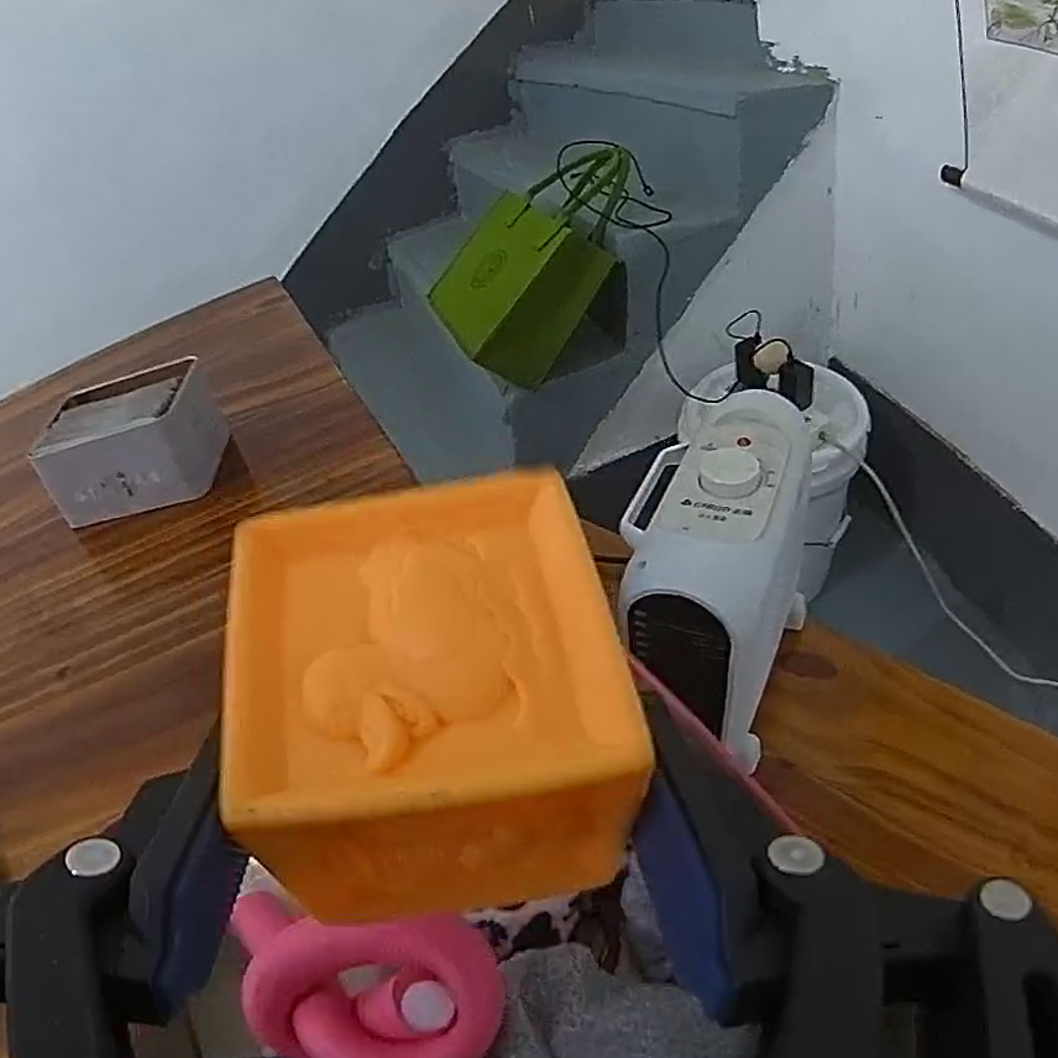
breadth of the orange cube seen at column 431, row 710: 0.053 meters
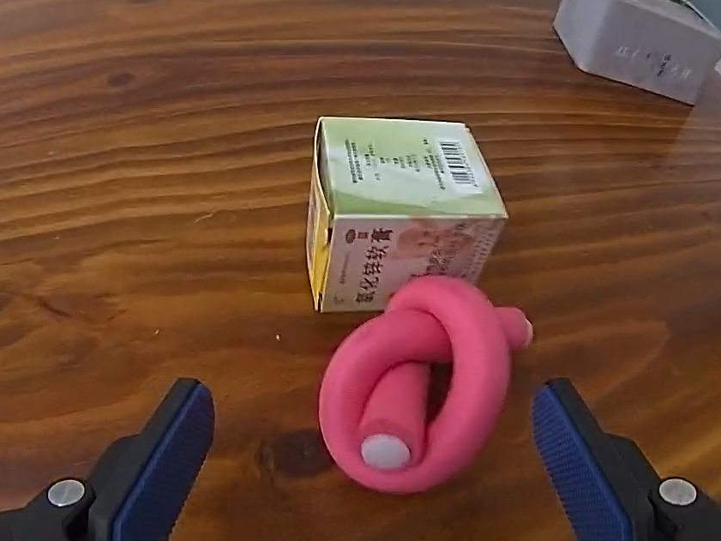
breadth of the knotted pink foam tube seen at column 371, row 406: 0.044 meters
